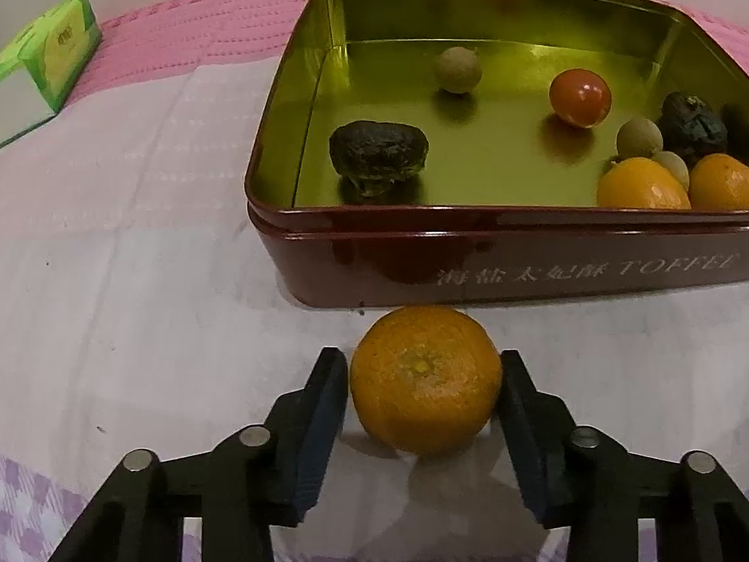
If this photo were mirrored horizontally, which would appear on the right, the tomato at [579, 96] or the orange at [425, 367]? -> the orange
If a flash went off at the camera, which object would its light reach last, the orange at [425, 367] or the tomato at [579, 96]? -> the tomato
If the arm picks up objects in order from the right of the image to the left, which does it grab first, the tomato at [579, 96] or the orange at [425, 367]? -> the tomato
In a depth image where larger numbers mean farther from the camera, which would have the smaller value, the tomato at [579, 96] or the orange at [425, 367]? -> the orange
